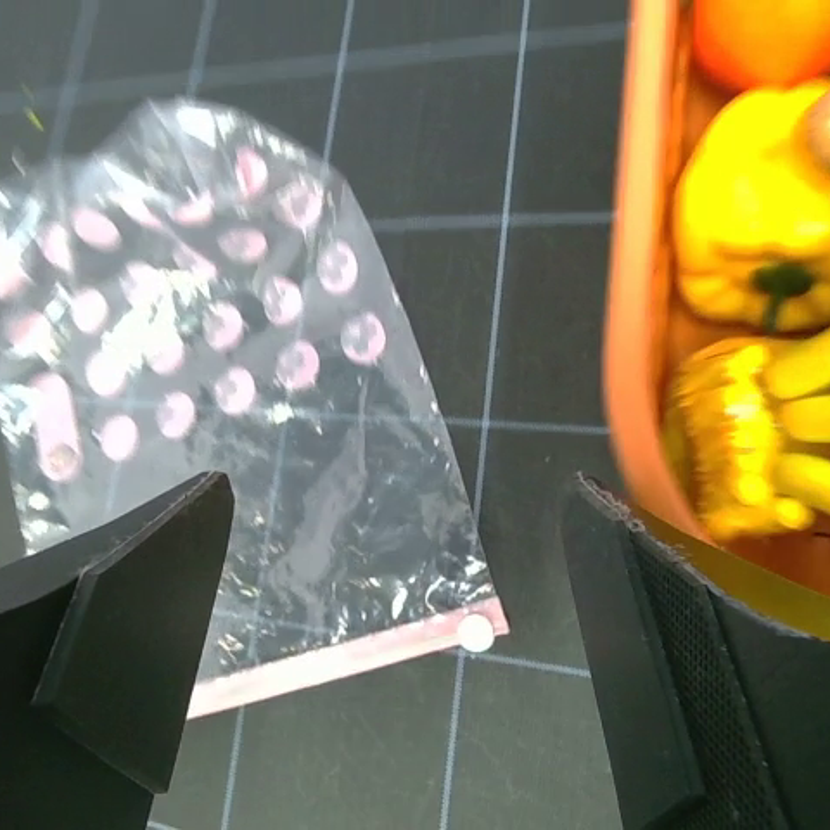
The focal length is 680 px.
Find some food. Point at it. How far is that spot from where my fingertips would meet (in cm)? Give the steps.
Where the fingertips would meet: pixel (392, 496), depth ≈ 14.9 cm
Food: pixel (773, 232), depth ≈ 22.4 cm
Forward = object depth - fingertip depth = 22.4 - 14.9 = 7.5 cm
Right of the fingertips ≈ 12.6 cm
Down from the fingertips ≈ -7.9 cm
Distance = sqrt(forward^2 + right^2 + down^2) = sqrt(7.5^2 + 12.6^2 + (-7.9)^2) = 16.7 cm
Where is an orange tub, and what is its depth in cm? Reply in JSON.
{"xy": [654, 163], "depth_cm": 16.1}
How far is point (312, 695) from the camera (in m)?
0.329
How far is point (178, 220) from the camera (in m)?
0.374
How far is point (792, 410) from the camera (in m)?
0.190
